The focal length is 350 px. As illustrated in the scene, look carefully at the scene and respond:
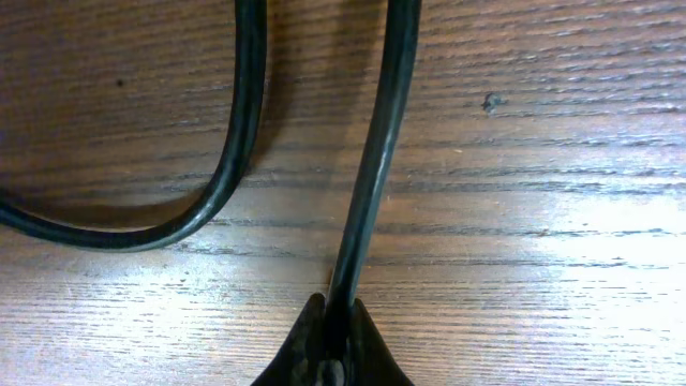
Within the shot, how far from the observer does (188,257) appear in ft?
0.334

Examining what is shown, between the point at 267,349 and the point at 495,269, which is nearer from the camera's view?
the point at 495,269

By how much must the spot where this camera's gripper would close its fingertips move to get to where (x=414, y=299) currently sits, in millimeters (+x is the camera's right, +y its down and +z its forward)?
(21, -5, 2)

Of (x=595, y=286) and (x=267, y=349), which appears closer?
(x=595, y=286)

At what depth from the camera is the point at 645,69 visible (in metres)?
0.067

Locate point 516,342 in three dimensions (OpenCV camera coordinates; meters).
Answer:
(0.050, 0.043, 0.098)

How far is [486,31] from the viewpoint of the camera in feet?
0.223

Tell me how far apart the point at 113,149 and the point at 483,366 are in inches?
4.77

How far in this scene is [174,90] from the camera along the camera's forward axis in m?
0.082

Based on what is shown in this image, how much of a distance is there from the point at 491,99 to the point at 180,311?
0.356 feet

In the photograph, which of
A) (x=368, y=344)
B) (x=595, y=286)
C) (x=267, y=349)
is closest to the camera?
(x=368, y=344)

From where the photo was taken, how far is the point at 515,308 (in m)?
0.093

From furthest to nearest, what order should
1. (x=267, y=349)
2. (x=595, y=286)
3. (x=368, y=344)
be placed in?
(x=267, y=349) → (x=595, y=286) → (x=368, y=344)

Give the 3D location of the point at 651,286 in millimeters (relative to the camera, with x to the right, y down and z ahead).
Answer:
(77, 24, 85)

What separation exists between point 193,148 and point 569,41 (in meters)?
0.086

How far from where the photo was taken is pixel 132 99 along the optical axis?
0.277ft

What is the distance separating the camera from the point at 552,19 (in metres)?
0.066

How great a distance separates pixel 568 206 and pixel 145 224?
11.0 cm

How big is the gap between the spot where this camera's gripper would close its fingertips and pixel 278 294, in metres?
0.020

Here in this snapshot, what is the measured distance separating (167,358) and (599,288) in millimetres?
136

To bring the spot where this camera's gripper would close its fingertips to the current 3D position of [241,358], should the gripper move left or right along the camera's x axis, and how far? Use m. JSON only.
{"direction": "left", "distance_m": 0.033}

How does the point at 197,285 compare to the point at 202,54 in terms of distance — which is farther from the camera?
the point at 197,285

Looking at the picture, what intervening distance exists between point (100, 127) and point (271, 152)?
1.80 inches

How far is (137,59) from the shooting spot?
0.080 metres

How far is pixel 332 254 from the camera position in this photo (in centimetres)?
9.4

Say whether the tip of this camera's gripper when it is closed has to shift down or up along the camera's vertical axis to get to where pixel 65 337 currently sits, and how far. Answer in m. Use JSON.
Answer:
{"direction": "down", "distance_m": 0.018}

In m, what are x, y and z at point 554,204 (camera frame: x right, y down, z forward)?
(0.050, 0.003, 0.080)
